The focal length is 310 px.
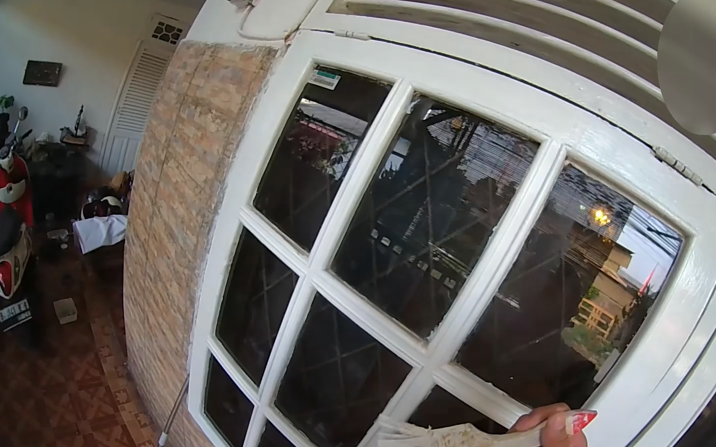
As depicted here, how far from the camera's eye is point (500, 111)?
0.373 meters

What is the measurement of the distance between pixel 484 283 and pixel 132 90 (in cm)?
393.3

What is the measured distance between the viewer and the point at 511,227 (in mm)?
357

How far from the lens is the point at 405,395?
411 mm

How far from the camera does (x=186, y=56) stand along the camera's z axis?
91.3 centimetres

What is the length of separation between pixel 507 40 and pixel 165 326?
50.67 inches

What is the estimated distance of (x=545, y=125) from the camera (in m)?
0.340

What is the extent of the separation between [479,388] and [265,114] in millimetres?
661

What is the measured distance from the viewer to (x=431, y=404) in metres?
1.002

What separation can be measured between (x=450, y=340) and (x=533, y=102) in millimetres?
352

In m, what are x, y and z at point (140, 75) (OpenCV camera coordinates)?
(-2.462, -1.629, 2.471)

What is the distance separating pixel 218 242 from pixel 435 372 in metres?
0.569

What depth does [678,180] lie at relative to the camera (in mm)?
232

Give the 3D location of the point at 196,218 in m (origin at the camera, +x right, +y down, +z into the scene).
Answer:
(-0.438, -0.018, 0.749)

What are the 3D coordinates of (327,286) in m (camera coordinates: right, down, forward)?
(-0.052, 0.103, 0.505)

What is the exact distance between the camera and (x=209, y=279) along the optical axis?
727 mm

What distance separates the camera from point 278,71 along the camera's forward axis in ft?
2.072
